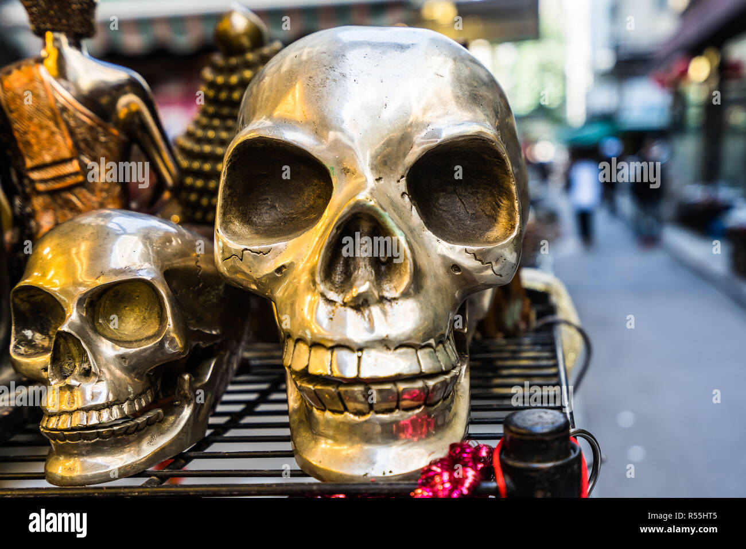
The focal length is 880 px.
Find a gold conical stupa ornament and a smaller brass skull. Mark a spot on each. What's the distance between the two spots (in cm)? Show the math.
Gold conical stupa ornament: at (220, 111), depth ≈ 52.5 cm
Smaller brass skull: at (122, 342), depth ≈ 37.5 cm
Gap across the image ≈ 12.7 cm
Depth gap = 52.5 - 37.5 = 15.0 cm
Straight-line distance = sqrt(gap across the image^2 + depth gap^2) = sqrt(12.7^2 + 15.0^2) = 19.7 cm
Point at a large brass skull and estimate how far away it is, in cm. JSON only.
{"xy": [372, 184], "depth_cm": 34.7}
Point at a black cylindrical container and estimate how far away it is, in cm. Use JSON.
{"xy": [539, 456], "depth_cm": 29.5}
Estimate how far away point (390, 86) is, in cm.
35.4
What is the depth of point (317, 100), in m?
0.356
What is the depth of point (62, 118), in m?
0.452
